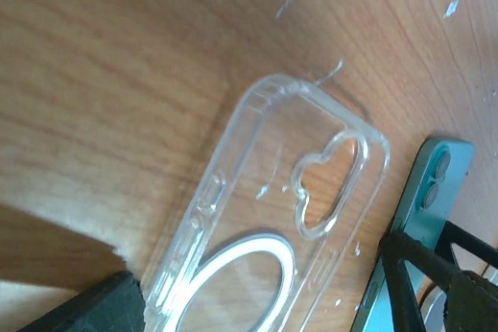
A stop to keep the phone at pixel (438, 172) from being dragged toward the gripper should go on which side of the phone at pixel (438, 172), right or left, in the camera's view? left
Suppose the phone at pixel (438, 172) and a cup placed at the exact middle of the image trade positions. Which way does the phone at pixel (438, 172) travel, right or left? left
